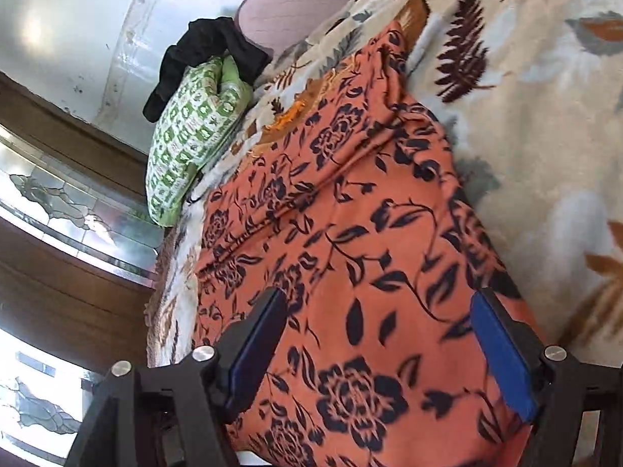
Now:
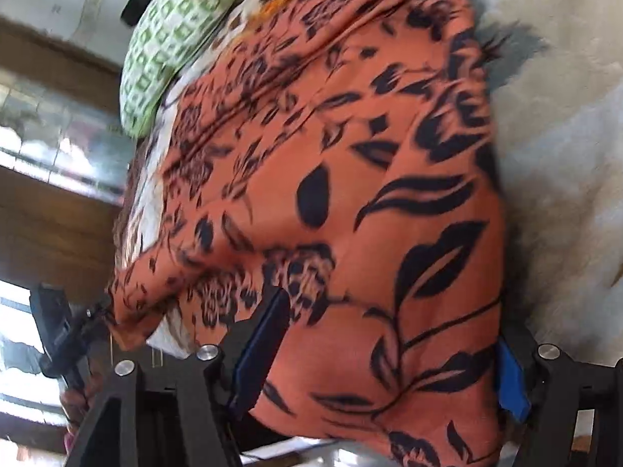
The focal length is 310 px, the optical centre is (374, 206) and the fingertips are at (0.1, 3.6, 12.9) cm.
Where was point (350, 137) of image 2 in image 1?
[368, 276]
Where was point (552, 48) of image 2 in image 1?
[503, 184]
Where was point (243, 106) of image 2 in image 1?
[267, 222]
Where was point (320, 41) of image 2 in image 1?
[327, 172]
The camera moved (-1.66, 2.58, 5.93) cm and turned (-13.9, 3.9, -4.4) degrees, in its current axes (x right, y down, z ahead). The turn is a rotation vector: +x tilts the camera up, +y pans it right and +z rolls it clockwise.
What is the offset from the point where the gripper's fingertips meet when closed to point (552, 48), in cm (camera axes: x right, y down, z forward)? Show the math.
Same point in image 1: (503, 184)
Lens distortion: too large to triangulate
Depth ≈ 12.2 cm
Right of the camera ≈ 8.9 cm
Down from the camera ≈ -7.9 cm
From the fingertips = (right, down, depth) - fingertips = (8.9, -7.9, 12.2) - (0.1, 3.6, 12.9) = (8.8, -11.5, -0.7) cm
Between the fingers? no
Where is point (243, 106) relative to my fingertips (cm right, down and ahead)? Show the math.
Same point in image 1: (267, 222)
Lens distortion: too large to triangulate
Depth ≈ 29.0 cm
Right of the camera ≈ -13.7 cm
Down from the camera ≈ -10.4 cm
From the fingertips = (right, down, depth) - fingertips = (-13.7, -10.4, 29.0) - (0.1, 3.6, 12.9) = (-13.8, -14.0, 16.1) cm
Between the fingers? no
